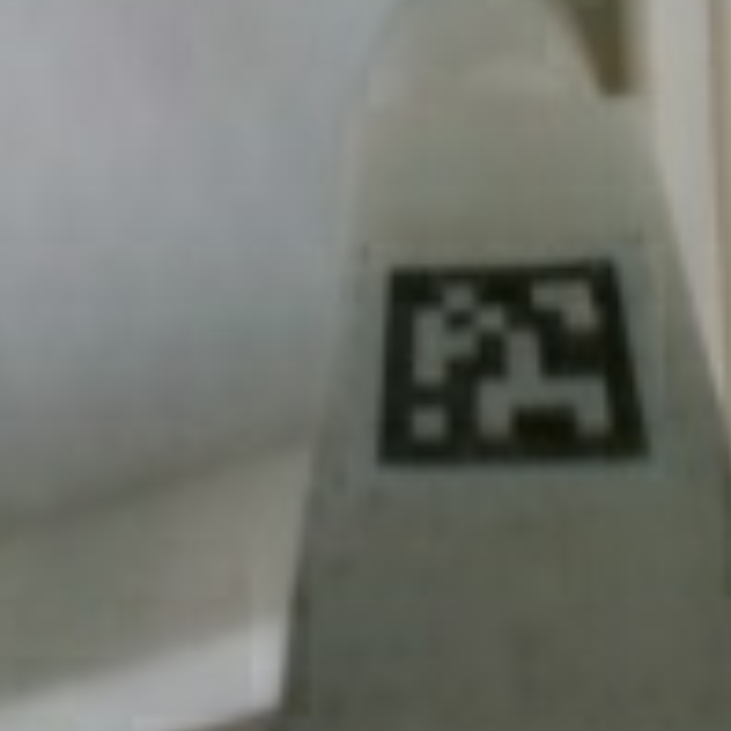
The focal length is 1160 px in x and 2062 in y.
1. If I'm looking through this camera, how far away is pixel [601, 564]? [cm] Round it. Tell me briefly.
The camera is separated from pixel [601, 564] by 7 centimetres.
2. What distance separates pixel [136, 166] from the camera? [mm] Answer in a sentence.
In this image, the depth of pixel [136, 166] is roughly 161 millimetres.
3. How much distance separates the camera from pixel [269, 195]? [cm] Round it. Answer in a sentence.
Relative to the camera, pixel [269, 195] sits at a depth of 16 centimetres.
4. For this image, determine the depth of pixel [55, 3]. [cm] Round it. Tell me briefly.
Along the camera's viewing axis, pixel [55, 3] is 16 centimetres out.
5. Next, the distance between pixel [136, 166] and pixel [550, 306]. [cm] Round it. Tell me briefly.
The distance separating pixel [136, 166] and pixel [550, 306] is roughly 9 centimetres.
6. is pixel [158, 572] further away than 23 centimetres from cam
No
